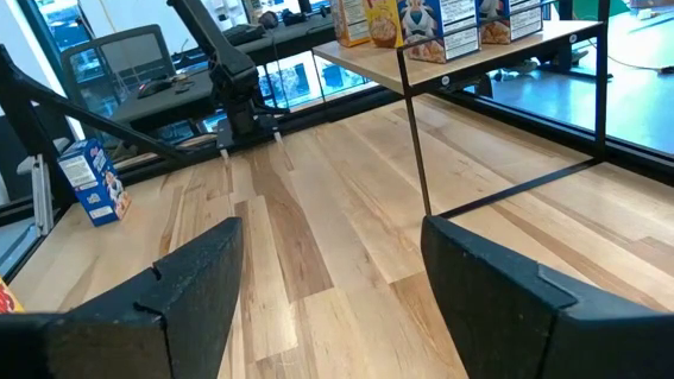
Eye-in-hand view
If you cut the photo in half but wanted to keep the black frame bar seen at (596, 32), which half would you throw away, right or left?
Left.

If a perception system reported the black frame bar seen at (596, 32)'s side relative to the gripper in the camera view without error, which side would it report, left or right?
Right.

